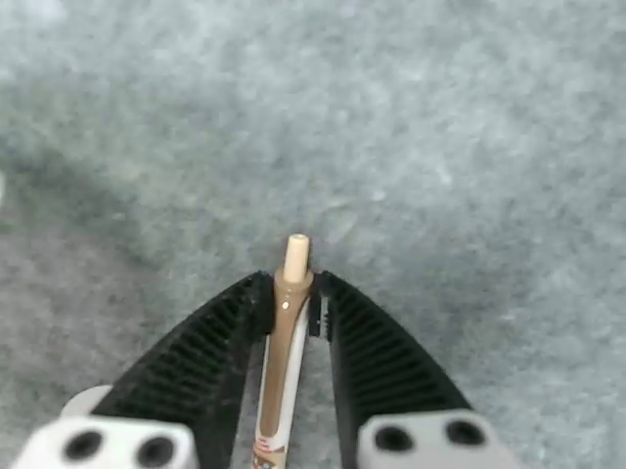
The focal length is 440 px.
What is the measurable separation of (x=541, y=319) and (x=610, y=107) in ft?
0.179

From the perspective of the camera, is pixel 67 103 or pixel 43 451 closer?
pixel 43 451

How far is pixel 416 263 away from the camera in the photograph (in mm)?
112

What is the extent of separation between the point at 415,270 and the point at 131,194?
0.239 feet

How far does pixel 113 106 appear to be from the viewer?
0.100 meters

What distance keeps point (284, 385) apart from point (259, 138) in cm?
6.9

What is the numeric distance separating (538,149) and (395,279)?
0.045 m

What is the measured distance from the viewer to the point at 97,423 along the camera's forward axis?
0.243 ft

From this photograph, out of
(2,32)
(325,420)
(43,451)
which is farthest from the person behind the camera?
(325,420)

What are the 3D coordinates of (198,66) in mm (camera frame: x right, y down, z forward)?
(-27, -37, 96)

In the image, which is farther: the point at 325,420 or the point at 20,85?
the point at 325,420

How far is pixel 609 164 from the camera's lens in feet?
0.333

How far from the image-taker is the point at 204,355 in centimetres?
9.4

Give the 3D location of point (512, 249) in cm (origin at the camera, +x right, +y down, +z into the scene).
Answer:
(4.8, 0.4, 11.0)

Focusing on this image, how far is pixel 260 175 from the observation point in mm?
105

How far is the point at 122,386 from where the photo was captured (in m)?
0.088

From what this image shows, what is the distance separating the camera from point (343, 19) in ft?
0.301

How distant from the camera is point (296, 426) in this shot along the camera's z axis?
0.137 metres

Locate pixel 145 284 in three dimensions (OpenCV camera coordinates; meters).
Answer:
(-0.046, 0.013, 0.116)

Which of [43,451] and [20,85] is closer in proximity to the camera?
[43,451]

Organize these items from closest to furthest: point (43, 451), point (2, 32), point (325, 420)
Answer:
point (43, 451) → point (2, 32) → point (325, 420)

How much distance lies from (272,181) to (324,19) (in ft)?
0.121

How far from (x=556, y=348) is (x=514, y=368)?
1.2cm
